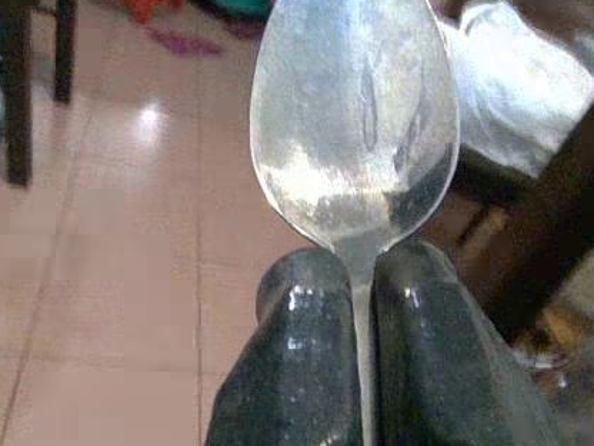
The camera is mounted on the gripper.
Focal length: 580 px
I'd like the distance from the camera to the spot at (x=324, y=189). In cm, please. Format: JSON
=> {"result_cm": 11.4}
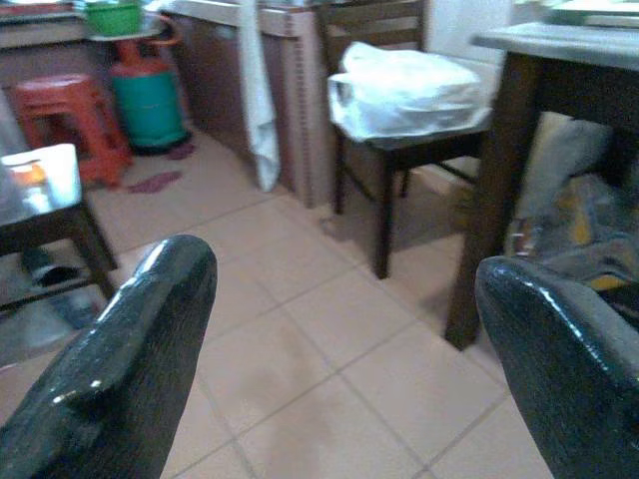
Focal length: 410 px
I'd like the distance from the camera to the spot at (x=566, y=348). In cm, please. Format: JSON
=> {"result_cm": 6.8}
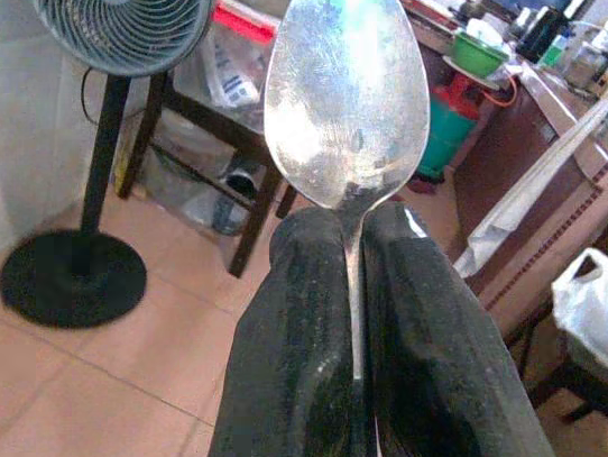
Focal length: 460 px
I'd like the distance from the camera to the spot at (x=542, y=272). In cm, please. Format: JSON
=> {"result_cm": 119.5}
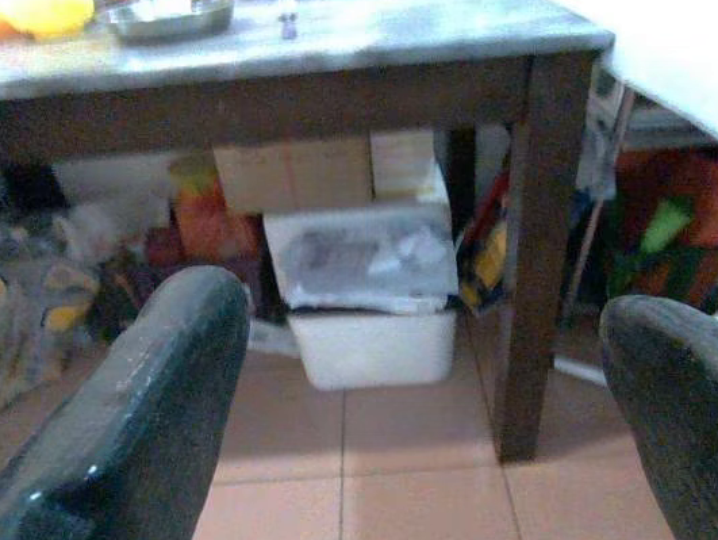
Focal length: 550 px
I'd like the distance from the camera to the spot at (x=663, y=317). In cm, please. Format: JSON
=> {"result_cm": 8.5}
